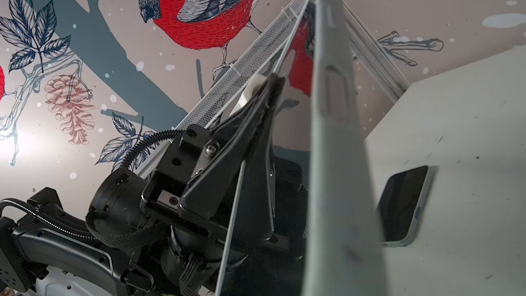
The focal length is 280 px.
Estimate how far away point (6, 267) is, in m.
0.357
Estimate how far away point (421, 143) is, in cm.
51.7
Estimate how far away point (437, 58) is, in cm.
63.9
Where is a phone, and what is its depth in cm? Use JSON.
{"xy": [402, 201], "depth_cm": 43.7}
